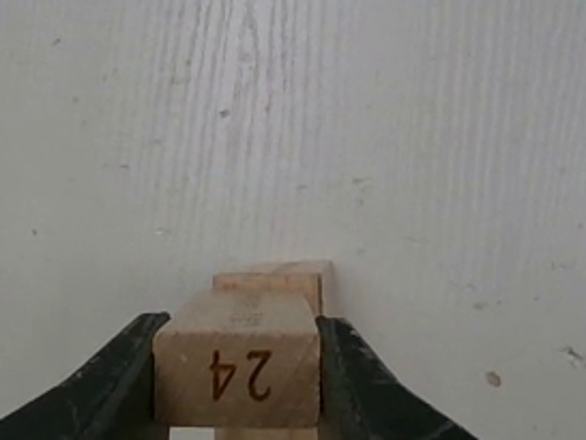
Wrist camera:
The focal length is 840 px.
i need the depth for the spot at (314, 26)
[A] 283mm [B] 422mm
A
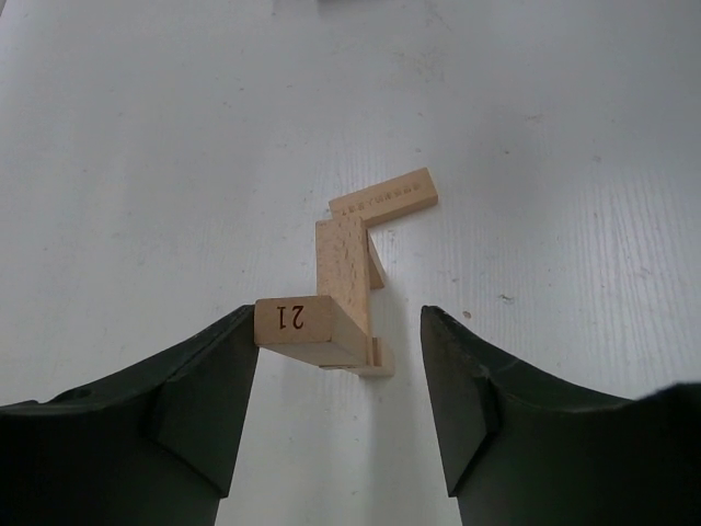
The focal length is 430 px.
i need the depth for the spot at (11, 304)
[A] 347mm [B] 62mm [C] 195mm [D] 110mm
A
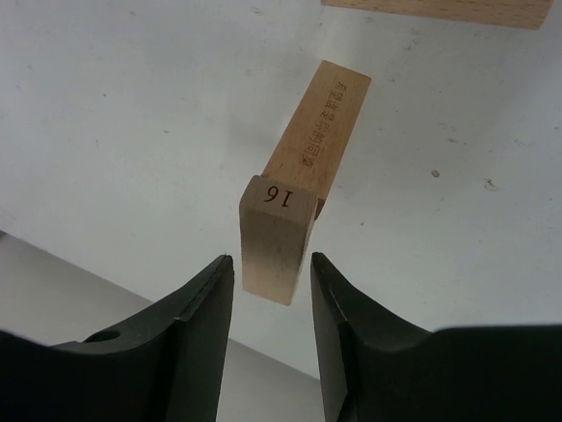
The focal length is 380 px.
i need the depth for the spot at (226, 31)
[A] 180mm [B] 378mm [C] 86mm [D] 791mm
A
